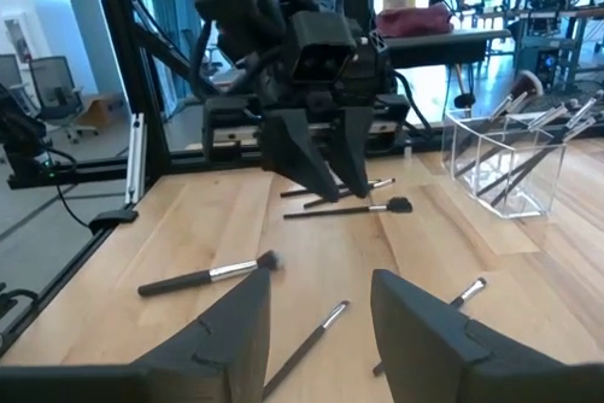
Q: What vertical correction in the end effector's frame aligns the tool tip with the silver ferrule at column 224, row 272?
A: Move the gripper 12.3 cm down.
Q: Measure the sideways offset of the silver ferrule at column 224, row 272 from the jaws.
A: About 7.1 cm left.
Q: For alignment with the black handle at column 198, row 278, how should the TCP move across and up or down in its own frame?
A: Shift 9.5 cm left and 12.5 cm down.
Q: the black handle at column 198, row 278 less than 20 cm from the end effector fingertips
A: no
